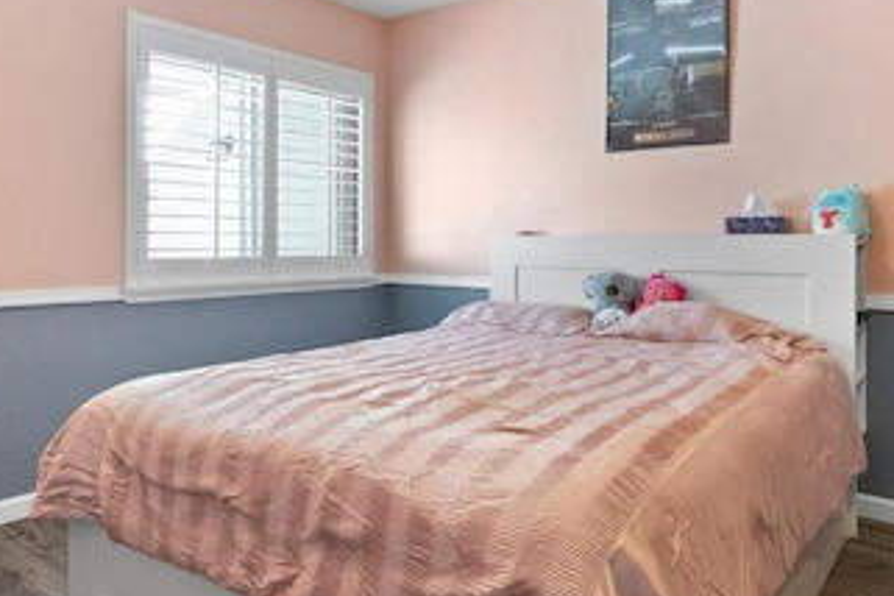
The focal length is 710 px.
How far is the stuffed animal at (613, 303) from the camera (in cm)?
333.3
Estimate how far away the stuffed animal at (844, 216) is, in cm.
285.4
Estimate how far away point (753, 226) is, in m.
3.069
